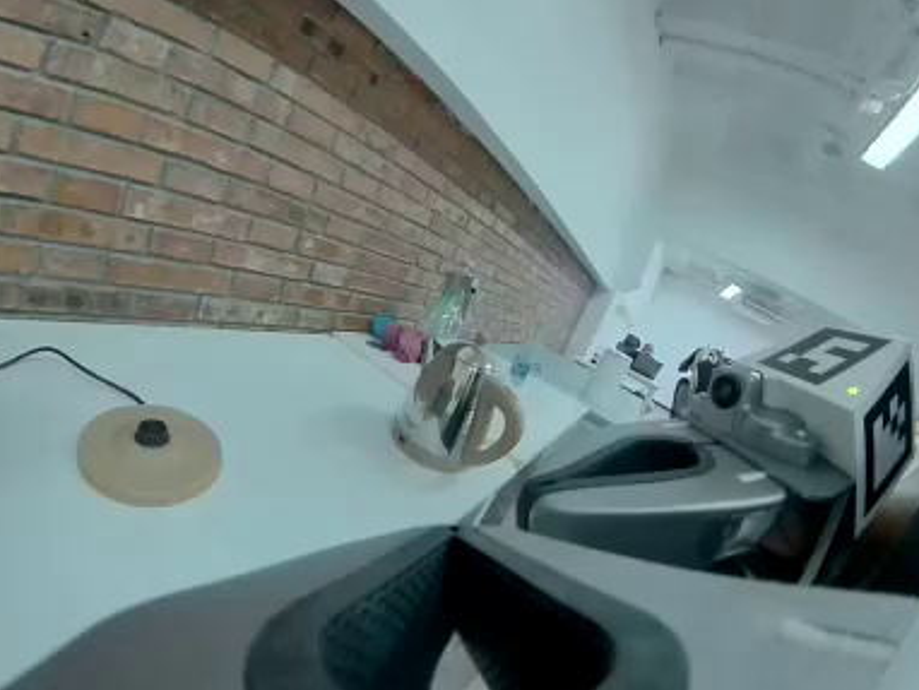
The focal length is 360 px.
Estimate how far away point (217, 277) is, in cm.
64.0
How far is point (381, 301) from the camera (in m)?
1.058
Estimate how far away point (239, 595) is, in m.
0.060
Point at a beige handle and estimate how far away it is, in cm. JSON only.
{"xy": [494, 397], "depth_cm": 53.6}
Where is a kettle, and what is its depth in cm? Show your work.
Location: (446, 419)
Edges: (417, 459), (498, 377)
Size in the image = √((498 - 417)² + (459 - 377)²) = 115 px
True size ≈ 18.3 cm
Distance from the camera = focal length × true size / size in the image = 360 × 18.3 / 115 = 57.3 cm
